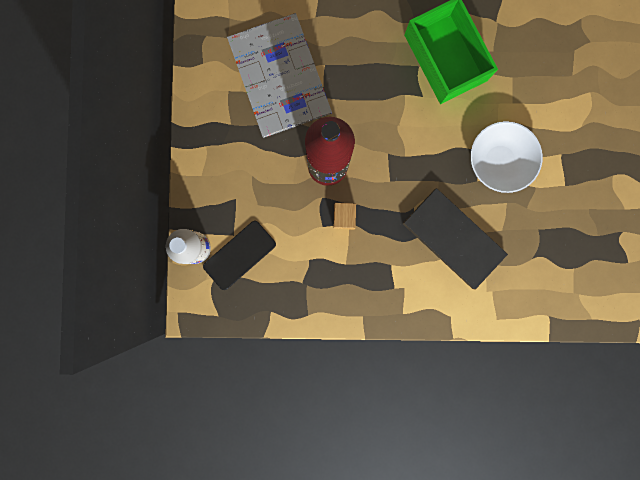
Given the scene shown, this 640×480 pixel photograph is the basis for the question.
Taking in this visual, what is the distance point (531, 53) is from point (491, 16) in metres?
0.121

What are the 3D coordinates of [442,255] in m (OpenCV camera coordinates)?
(0.260, 0.033, 1.143)

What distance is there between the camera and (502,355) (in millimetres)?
1766

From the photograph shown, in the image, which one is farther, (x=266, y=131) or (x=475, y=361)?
(x=475, y=361)

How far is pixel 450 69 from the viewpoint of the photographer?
118.6 cm

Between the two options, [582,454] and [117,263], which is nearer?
[117,263]

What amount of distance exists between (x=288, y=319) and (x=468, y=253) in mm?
410

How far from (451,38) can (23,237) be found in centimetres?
147.1

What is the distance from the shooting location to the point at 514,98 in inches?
46.68

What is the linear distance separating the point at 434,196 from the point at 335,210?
8.45 inches

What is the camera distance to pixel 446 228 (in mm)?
1146

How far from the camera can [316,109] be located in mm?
1172

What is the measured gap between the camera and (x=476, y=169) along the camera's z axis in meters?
1.152

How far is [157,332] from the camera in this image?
4.054 ft

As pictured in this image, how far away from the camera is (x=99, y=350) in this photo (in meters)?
0.910

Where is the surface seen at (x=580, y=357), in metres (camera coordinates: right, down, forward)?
(0.855, 0.386, 1.766)

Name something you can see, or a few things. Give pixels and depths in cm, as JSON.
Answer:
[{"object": "block", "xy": [344, 215], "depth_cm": 113.1}, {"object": "bowl", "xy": [506, 157], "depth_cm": 117.6}]

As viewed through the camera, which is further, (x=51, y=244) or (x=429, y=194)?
(x=51, y=244)
